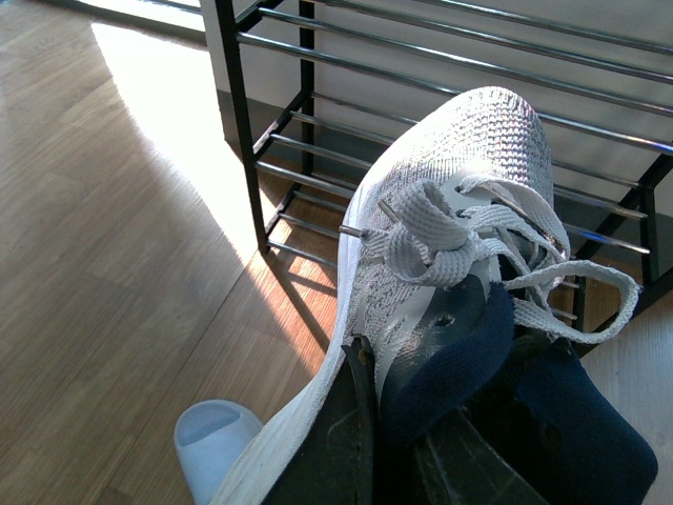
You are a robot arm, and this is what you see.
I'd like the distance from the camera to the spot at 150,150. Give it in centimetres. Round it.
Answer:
approx. 85 cm
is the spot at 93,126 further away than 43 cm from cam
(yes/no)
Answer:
yes
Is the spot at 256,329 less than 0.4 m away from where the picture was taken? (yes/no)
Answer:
no
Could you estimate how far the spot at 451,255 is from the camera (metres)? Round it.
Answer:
approx. 0.08 m
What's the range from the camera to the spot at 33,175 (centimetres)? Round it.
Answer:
approx. 79 cm
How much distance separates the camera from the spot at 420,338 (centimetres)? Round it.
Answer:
approx. 8 cm
